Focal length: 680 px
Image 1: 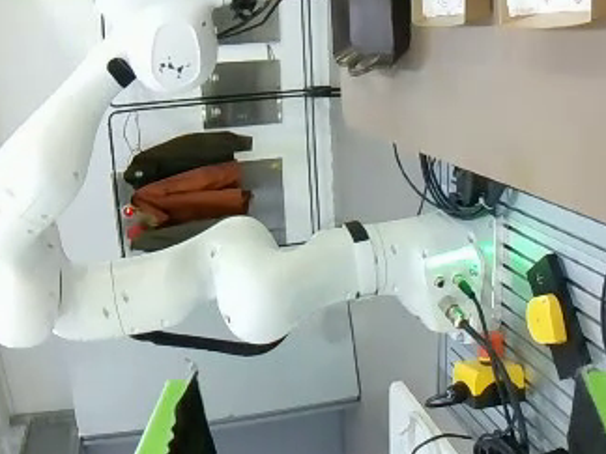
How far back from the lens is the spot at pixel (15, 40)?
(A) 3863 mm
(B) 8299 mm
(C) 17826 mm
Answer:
(A) 3863 mm
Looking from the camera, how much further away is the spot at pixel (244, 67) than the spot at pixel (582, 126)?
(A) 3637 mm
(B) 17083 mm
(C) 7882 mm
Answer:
(A) 3637 mm
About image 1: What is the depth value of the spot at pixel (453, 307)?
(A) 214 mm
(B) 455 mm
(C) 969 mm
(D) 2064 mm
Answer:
(C) 969 mm
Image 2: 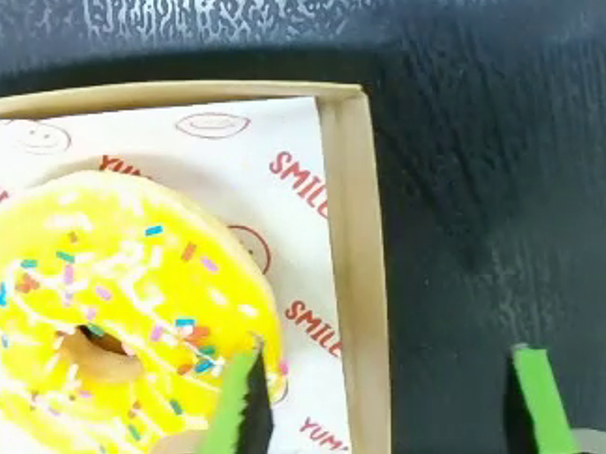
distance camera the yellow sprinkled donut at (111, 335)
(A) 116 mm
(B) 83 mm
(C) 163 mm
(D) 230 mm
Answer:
(C) 163 mm
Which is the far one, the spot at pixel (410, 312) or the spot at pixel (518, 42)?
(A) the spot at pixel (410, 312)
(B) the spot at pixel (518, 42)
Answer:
(A) the spot at pixel (410, 312)
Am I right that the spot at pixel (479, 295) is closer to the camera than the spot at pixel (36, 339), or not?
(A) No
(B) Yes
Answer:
(A) No
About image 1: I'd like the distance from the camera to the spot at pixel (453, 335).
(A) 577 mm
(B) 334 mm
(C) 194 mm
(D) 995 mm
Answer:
(D) 995 mm
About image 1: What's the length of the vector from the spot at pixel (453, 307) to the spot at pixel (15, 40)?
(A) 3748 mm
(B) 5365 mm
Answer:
(A) 3748 mm
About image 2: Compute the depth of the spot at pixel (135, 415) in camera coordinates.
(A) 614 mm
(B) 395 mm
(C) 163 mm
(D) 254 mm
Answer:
(C) 163 mm
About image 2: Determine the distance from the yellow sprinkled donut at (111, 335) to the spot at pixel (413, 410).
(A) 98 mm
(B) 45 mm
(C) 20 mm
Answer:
(A) 98 mm
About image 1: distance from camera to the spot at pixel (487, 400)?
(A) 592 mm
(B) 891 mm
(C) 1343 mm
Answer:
(B) 891 mm
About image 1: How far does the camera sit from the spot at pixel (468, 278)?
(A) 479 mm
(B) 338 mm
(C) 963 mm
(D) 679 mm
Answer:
(C) 963 mm
